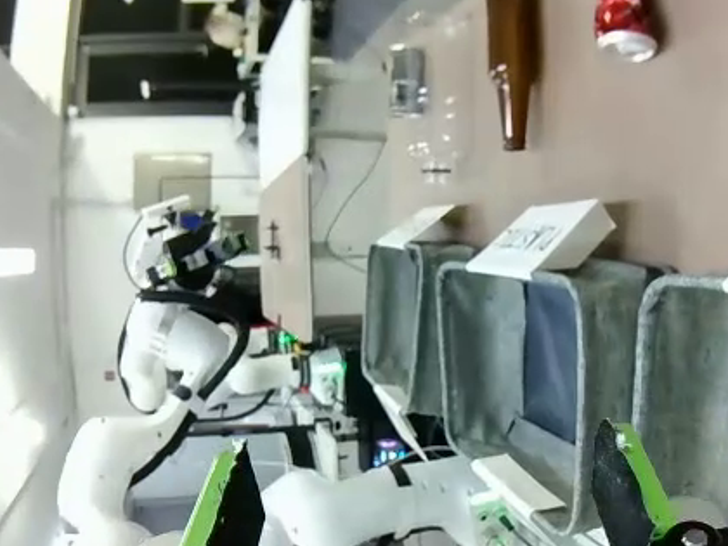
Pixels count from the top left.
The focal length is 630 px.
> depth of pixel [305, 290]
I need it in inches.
81.6 in
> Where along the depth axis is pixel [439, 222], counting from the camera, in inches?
36.6 in
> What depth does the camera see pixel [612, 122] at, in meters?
0.546 m
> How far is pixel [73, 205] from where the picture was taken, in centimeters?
558.0 cm
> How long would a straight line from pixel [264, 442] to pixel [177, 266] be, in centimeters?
156.6 cm
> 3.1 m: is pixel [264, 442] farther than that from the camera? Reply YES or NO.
NO
